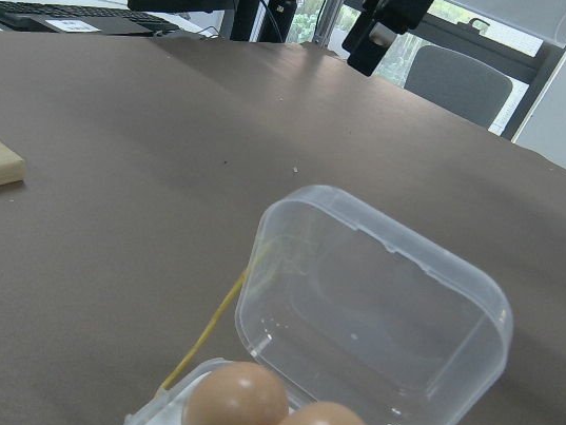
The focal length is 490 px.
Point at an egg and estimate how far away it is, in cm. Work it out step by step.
Pixel: (237, 403)
Edges: (183, 409), (288, 409)
Size in the image = 288 - 183 = 105 px
True size: about 4.1 cm
Distance = focal length * true size / size in the image = 490 * 4.1 / 105 = 19.1 cm
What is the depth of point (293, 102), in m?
0.759
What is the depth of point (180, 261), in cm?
34.2
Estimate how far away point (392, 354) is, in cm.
21.9
